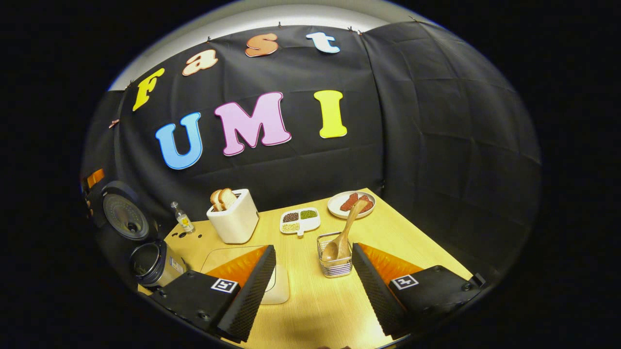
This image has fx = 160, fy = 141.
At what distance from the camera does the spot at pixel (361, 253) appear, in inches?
4.5 in

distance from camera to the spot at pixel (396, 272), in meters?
0.076 m

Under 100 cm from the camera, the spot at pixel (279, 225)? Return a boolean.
true

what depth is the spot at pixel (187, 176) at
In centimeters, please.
64.7 cm

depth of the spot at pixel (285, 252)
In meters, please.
0.446 m

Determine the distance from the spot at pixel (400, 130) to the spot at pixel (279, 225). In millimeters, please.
918 mm

